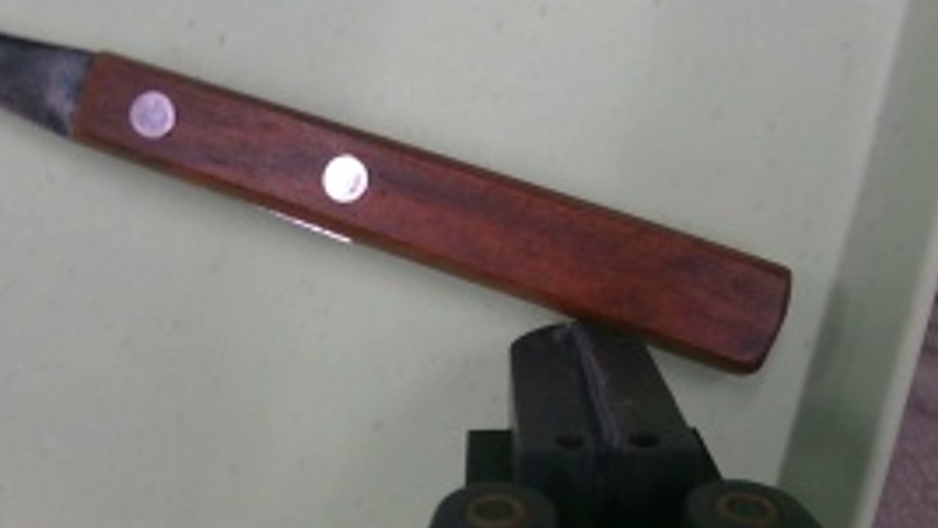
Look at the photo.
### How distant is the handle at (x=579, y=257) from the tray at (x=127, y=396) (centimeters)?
My estimate is 7.6 cm.

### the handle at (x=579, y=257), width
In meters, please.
0.015 m or so.

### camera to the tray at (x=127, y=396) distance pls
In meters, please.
0.122 m from the camera.

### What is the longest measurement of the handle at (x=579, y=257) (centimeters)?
close to 10.9 cm

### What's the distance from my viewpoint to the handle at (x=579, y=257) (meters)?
Maybe 0.102 m.

